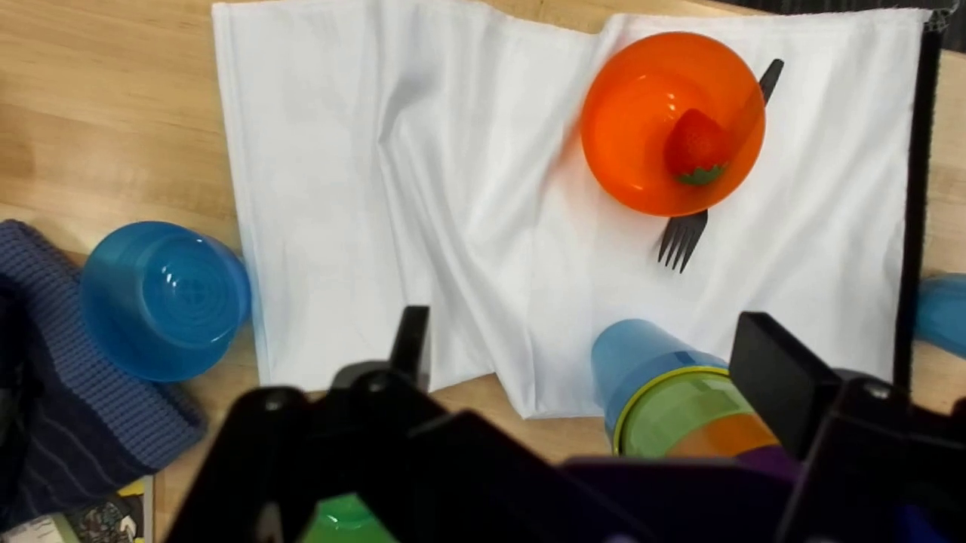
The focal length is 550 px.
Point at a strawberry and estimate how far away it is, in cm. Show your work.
Position in the image: (696, 148)
Endpoints: (670, 132), (724, 168)
Span in pixels = sqrt((724 - 670)^2 + (168 - 132)^2) = 65 px
True span ≈ 4.4 cm
Depth = focal length * true span / span in pixels = 550 * 4.4 / 65 = 37.2 cm
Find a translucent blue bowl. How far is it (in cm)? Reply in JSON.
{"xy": [166, 292], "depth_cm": 44.6}
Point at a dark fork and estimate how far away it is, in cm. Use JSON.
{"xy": [685, 227], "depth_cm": 41.2}
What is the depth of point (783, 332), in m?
0.142
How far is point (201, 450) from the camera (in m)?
0.466
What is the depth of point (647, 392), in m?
0.274
